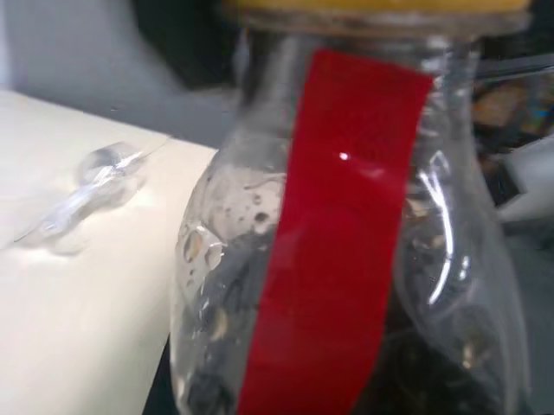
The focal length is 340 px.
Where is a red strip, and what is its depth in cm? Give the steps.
Pixel: (316, 341)
Edges: (277, 230), (392, 254)
Size in the image = √((392 - 277)² + (254 - 230)²) = 117 px
Real size ≈ 2.3 cm
Depth = focal length · real size / size in the image = 340 · 2.3 / 117 = 6.7 cm
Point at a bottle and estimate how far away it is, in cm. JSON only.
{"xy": [344, 284], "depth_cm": 6.4}
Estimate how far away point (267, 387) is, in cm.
6.4
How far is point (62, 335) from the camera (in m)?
0.269
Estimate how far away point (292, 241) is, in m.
0.066
